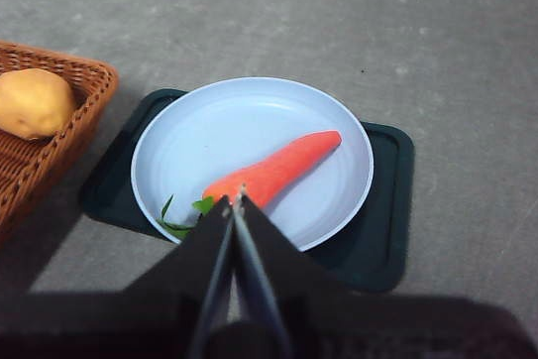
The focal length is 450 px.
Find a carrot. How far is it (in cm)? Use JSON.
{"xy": [274, 170], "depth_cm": 34.5}
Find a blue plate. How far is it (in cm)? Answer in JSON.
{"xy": [197, 133], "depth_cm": 41.2}
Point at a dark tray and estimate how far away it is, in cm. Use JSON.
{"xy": [384, 212], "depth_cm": 35.1}
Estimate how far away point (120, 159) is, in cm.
40.6
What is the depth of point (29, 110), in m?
0.376
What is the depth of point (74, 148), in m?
0.375
